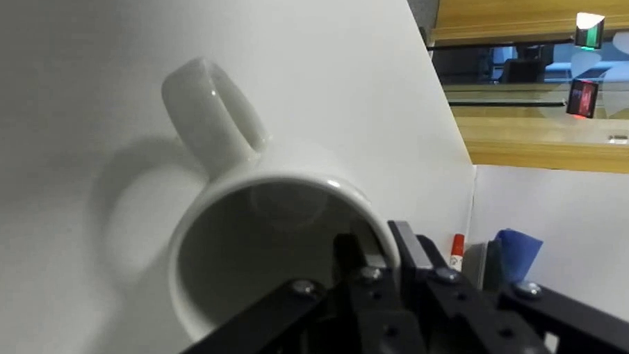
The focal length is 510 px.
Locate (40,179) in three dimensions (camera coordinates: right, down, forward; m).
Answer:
(-0.085, 0.001, 0.155)

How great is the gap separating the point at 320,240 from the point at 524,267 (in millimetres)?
631

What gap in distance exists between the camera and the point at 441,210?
2.216ft

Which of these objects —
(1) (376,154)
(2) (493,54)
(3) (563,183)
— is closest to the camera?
(1) (376,154)

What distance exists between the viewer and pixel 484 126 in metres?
3.755

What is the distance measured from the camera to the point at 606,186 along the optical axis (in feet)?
2.830

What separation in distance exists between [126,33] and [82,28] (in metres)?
0.019

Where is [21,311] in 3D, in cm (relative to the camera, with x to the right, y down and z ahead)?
(-9.0, 4.2, 15.2)

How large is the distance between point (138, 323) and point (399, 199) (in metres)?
0.337

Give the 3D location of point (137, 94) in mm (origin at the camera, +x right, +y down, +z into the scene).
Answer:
(-66, -31, 188)

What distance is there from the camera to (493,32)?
3563 millimetres

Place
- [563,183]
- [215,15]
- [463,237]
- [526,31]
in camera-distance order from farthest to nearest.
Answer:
[526,31]
[563,183]
[463,237]
[215,15]

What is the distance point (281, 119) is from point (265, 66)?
0.104 feet

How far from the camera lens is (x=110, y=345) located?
0.604 feet

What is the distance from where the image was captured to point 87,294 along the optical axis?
0.173 m

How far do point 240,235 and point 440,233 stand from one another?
0.514 meters

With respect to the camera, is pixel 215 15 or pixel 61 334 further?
pixel 215 15

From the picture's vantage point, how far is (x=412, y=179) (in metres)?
0.536

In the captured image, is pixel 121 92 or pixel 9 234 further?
pixel 121 92

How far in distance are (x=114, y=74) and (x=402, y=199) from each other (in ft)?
1.208

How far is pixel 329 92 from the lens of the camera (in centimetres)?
33.7

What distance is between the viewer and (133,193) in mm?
189

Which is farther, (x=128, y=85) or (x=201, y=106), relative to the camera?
(x=128, y=85)
